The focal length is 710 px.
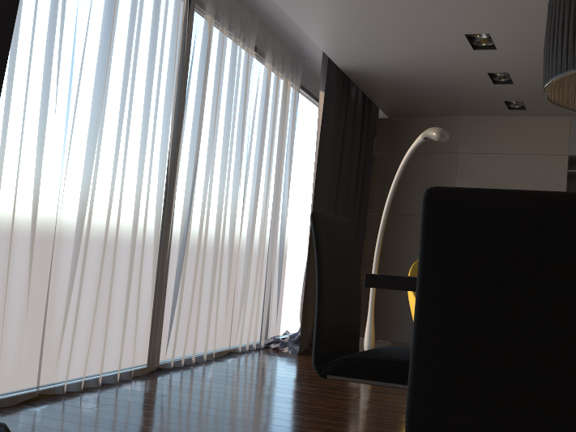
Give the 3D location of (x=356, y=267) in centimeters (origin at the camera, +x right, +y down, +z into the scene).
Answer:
(26, 20, 273)

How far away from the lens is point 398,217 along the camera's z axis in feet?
25.8

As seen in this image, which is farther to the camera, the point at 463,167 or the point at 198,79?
the point at 463,167

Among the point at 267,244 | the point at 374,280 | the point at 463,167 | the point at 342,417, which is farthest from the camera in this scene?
the point at 463,167

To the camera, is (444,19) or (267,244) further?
(267,244)

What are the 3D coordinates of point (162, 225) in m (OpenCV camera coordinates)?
(-0.78, 0.06, 4.61)

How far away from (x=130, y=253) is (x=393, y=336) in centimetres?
419

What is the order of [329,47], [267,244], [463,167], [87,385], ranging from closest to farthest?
[87,385], [329,47], [267,244], [463,167]

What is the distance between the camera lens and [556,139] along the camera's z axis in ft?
23.2

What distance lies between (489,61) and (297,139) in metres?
2.19

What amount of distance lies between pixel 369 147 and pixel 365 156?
0.35 feet

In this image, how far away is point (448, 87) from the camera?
6.49 meters

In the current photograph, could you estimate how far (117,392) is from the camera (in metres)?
3.99

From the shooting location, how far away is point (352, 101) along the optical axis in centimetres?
706

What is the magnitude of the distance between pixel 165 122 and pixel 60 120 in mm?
929

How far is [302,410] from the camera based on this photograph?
3786 millimetres

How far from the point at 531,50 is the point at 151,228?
303 cm

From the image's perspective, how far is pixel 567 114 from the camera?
22.9ft

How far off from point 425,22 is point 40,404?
3.34 m

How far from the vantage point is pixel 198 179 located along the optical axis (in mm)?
5055

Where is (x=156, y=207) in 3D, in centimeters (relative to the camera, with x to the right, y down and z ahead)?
(-79, -5, 449)

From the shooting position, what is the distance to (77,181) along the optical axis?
380 centimetres

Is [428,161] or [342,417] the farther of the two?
[428,161]
